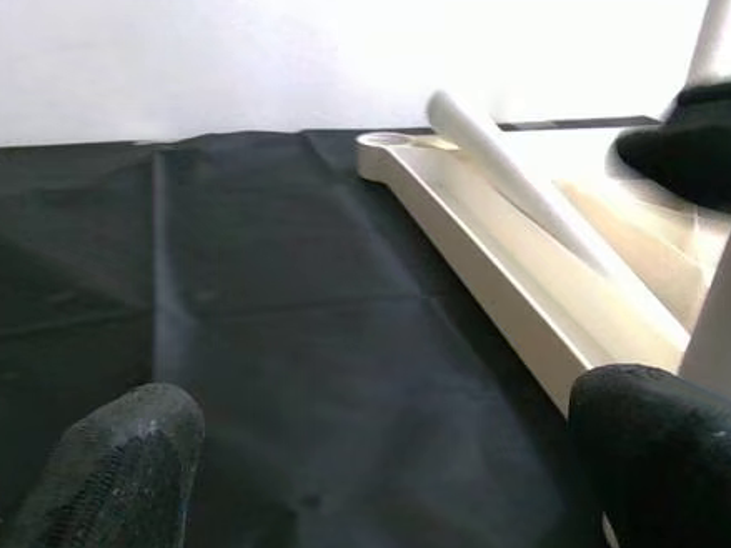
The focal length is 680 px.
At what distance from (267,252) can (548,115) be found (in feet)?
1.88

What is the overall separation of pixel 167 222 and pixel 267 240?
92 millimetres

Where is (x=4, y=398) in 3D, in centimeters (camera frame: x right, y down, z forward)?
(-17.7, 6.1, 31.9)

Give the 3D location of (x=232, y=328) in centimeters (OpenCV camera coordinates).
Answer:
(-7.6, 3.2, 38.1)

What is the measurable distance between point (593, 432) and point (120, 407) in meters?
0.07

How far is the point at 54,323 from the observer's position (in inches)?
15.05

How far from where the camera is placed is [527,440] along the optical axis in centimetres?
29.9

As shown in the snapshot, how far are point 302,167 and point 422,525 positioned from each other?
1.516 ft

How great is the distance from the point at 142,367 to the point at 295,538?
5.70 inches

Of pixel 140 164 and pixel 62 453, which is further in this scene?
pixel 140 164

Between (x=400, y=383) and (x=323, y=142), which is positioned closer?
(x=400, y=383)

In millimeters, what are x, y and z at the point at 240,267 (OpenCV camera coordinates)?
(-85, -4, 455)

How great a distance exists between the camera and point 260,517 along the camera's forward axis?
250mm

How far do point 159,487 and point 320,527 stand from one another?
18.4cm

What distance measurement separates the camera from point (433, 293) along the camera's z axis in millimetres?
420

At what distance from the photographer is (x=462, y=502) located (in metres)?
0.26

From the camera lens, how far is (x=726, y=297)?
0.662 feet

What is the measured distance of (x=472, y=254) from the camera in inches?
16.55

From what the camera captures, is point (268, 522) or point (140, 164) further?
point (140, 164)

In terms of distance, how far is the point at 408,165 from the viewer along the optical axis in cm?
54.6

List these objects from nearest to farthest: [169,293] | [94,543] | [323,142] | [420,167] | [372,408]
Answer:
[94,543], [372,408], [169,293], [420,167], [323,142]

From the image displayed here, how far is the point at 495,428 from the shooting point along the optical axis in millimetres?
306

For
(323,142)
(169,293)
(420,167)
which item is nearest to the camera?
(169,293)
